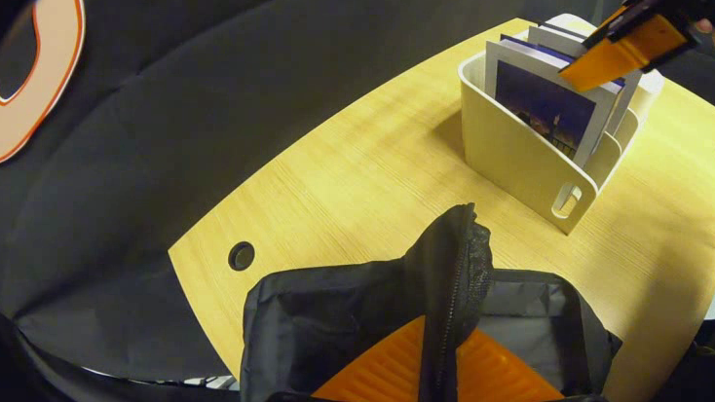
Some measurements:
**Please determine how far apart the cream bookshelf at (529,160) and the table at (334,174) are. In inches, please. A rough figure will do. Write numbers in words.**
thirteen inches

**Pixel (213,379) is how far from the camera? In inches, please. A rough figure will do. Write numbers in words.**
twenty-six inches

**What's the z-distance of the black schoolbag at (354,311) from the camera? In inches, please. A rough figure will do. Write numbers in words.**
thirteen inches

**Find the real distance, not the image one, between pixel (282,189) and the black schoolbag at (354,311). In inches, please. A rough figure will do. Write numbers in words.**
twelve inches

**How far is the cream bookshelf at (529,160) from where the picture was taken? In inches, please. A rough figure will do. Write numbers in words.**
thirteen inches

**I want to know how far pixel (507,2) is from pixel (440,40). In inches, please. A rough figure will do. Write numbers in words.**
ten inches

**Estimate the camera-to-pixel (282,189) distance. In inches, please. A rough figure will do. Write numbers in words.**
twenty-two inches

